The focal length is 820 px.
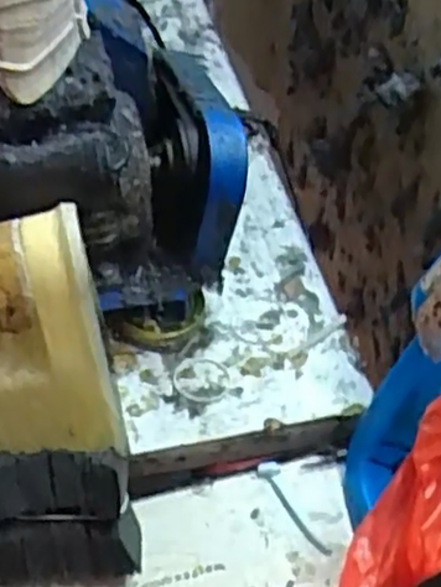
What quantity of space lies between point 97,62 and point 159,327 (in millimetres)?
235

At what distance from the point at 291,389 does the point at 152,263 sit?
0.159 meters

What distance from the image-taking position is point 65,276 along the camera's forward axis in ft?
1.677

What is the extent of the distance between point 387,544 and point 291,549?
10.0 centimetres

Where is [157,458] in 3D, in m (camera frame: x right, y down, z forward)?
(-0.051, 0.134, 0.657)

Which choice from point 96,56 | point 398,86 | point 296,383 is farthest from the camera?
point 398,86

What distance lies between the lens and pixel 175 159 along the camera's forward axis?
69.2cm

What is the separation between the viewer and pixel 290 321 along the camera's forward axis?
747mm

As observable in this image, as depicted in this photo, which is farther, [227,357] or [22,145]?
[227,357]

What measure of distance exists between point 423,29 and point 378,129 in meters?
0.141

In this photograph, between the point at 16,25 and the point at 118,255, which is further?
the point at 118,255

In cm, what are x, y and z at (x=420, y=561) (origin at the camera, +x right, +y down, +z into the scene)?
(12.2, 16.6, 51.8)

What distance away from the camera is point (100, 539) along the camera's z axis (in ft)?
1.844

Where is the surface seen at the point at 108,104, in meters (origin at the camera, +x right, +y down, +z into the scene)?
(-0.081, -0.136, 0.587)

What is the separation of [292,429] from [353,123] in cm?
66.5

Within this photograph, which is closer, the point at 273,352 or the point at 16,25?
the point at 16,25

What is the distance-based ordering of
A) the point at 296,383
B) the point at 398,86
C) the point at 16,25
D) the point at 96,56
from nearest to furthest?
the point at 16,25
the point at 96,56
the point at 296,383
the point at 398,86

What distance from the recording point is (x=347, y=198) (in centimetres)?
132.3

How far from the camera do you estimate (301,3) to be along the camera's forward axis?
1.443 metres

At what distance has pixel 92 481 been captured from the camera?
1.817 feet

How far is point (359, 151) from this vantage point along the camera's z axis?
1257mm

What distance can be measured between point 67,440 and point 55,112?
0.242 meters

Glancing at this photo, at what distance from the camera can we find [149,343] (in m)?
0.714
